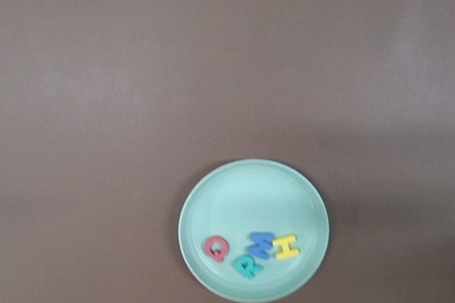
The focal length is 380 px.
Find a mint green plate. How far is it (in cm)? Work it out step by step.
Position in the image: (250, 195)
Opposite edges: (178, 230), (328, 230)
Size in the image = 328 - 178 = 150 px
Real size: about 19.8 cm
Depth = focal length * real size / size in the image = 380 * 19.8 / 150 = 50.2 cm
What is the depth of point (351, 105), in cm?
48.6
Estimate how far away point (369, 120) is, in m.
0.487
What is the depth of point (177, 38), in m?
0.486
